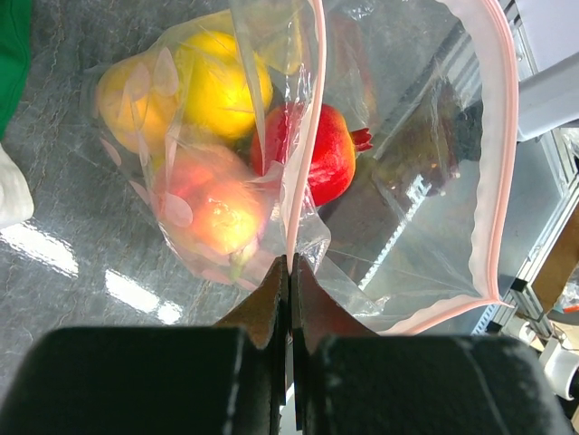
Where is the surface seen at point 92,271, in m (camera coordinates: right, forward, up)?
(-0.190, 0.332, -0.049)

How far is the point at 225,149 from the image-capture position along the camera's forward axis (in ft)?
0.802

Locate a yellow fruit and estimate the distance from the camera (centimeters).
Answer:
(222,86), 22.6 centimeters

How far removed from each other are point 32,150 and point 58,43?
0.294 feet

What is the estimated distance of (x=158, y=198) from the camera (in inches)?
10.08

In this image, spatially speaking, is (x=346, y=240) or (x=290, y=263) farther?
(x=346, y=240)

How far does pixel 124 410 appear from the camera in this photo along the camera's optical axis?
0.097 feet

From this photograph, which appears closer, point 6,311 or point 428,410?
point 428,410

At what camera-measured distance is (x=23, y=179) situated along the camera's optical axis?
0.894ft

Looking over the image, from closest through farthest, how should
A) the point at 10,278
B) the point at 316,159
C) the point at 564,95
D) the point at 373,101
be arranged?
the point at 316,159 → the point at 10,278 → the point at 564,95 → the point at 373,101

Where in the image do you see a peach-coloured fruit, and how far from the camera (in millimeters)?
(213,204), 232 millimeters

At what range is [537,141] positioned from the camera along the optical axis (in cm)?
70.5

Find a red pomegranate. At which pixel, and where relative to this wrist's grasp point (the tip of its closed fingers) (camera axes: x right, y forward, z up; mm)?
[334, 156], offset (28, 86, 60)

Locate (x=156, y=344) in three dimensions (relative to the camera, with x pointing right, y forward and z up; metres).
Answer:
(-0.013, 0.033, -0.012)

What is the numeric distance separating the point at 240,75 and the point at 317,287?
0.173 m

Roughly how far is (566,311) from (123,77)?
57.72 inches

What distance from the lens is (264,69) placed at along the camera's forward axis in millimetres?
237

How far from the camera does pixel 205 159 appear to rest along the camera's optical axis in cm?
23.8

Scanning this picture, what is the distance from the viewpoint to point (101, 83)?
266 mm

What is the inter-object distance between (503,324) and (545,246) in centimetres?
21.2
